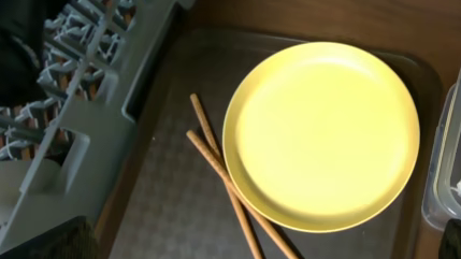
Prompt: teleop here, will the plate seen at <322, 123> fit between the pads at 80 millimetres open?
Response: no

